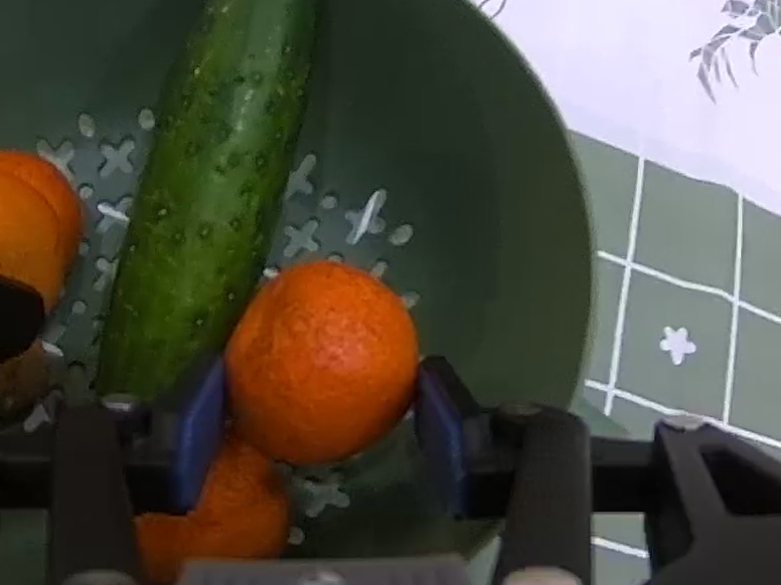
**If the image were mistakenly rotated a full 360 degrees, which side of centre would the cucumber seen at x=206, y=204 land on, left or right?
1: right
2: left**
2

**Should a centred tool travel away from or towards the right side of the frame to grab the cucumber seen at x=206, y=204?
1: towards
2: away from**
2

